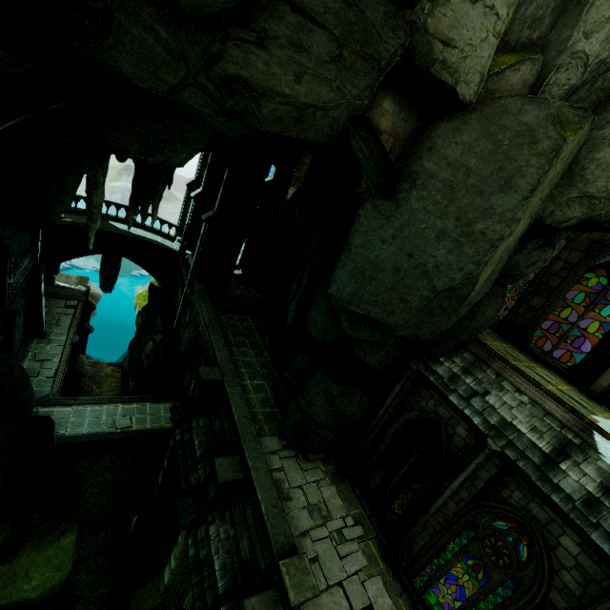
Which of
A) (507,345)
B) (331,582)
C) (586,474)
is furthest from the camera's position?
(507,345)

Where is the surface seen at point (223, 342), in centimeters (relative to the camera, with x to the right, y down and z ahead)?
(-427, 197, 1598)

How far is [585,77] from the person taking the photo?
643 centimetres

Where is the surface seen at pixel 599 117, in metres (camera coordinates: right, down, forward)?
(6.74, -4.29, 6.99)

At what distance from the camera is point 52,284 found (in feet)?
90.0

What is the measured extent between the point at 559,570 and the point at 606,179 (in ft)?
29.4

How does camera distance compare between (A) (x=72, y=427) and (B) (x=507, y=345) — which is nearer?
(B) (x=507, y=345)

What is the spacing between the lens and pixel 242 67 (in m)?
5.09

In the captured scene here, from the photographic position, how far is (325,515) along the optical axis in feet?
35.5

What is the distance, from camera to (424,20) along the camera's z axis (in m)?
5.50

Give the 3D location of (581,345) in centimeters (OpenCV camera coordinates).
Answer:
(2033, 297, 2239)

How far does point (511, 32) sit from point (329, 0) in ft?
16.3

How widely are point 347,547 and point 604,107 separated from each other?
13991mm

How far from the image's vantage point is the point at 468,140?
22.5 feet

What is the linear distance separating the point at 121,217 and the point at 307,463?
82.6ft

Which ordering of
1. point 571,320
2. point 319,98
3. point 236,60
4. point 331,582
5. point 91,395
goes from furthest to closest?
point 91,395
point 571,320
point 331,582
point 319,98
point 236,60

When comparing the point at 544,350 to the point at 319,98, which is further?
the point at 544,350

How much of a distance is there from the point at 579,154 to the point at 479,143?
2.65 metres

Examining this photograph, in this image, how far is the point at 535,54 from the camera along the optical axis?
6664mm

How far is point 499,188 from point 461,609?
36.9 feet

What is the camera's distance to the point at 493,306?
970 centimetres

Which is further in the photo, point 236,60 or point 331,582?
point 331,582

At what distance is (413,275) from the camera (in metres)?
8.29
